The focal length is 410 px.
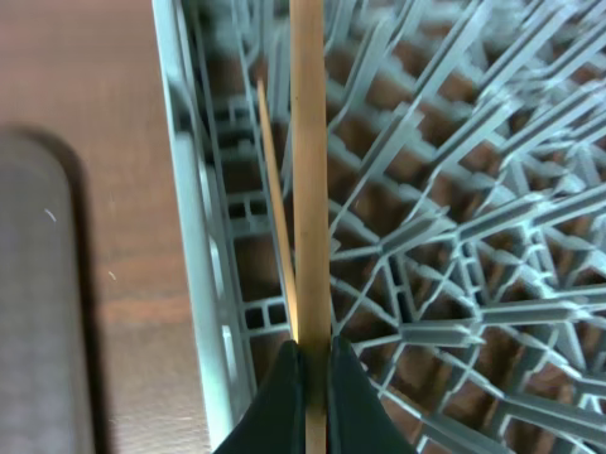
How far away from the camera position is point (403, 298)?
0.255 m

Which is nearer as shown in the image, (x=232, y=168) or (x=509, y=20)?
(x=232, y=168)

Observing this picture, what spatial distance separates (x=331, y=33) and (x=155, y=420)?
273 millimetres

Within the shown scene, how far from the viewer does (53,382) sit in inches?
9.07

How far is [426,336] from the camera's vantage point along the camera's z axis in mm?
240

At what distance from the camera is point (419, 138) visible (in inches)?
10.92

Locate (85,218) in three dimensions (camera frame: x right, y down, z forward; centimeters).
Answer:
(-13.6, -0.5, 25.7)

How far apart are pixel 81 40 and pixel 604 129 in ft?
1.206

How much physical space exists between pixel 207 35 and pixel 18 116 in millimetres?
135

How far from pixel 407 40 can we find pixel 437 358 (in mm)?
221

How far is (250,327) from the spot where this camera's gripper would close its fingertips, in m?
0.152

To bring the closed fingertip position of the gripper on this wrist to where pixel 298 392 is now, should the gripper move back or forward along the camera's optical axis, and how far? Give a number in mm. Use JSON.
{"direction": "back", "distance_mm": 26}

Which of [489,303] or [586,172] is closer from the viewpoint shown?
[489,303]

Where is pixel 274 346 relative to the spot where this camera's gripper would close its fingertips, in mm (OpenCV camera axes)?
(-17, 35, 145)

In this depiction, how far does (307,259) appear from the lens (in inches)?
3.55

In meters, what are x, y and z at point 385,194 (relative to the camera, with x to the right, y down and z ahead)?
(0.054, -0.021, 0.269)

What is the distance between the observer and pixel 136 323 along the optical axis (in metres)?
0.246

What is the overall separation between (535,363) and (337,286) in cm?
13.0

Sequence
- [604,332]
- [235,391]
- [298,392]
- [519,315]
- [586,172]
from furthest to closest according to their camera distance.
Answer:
[586,172]
[604,332]
[519,315]
[235,391]
[298,392]

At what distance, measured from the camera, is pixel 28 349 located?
0.764ft

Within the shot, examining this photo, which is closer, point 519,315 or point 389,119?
point 519,315

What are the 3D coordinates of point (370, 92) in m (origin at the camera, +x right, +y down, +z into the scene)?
(0.047, -0.094, 0.284)

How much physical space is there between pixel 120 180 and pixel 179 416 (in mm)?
150

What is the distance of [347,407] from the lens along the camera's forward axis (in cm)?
6.3

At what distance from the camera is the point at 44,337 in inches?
9.26

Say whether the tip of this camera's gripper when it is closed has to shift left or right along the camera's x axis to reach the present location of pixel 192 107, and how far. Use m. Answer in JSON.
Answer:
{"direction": "left", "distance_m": 0.048}

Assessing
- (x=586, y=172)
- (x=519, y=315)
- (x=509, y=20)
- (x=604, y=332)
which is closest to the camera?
(x=519, y=315)
